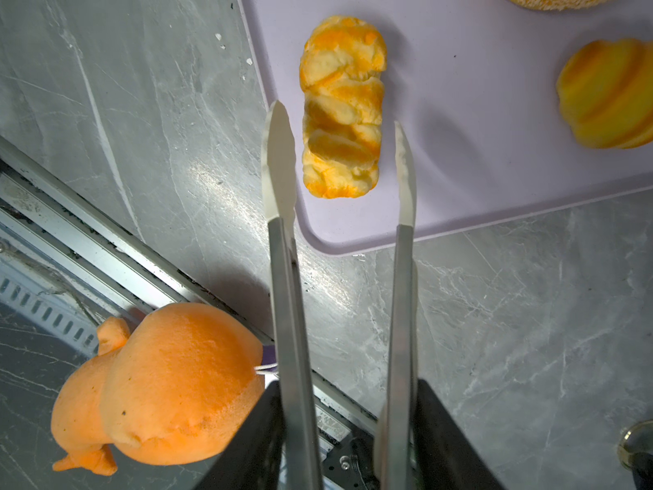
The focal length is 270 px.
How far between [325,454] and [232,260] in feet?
0.790

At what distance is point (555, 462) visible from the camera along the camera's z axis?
32.8 cm

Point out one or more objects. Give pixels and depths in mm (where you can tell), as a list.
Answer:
- speckled bun (551, 3)
- twisted roll (341, 106): 180 mm
- lilac tray (487, 170): 228 mm
- big orange plush toy (161, 382): 204 mm
- ridged croissant (625, 91): 168 mm

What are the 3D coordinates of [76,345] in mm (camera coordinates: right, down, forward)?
(-251, 94, 301)

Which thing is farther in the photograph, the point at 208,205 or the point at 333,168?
the point at 208,205

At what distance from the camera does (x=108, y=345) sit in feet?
0.855

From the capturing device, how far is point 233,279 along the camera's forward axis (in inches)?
10.86

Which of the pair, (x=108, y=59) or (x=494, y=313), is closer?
(x=108, y=59)

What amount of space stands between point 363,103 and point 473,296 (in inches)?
7.99

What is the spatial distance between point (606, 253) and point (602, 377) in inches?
5.63

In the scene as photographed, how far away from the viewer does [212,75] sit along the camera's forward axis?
222 millimetres

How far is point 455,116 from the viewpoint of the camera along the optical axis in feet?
0.712

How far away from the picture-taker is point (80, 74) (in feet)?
0.750

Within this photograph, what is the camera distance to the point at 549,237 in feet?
0.803

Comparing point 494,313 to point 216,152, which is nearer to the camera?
point 216,152

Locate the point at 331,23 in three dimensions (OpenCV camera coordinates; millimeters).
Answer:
(4, -131, 169)

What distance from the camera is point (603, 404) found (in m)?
0.299

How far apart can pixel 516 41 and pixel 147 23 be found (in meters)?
0.283
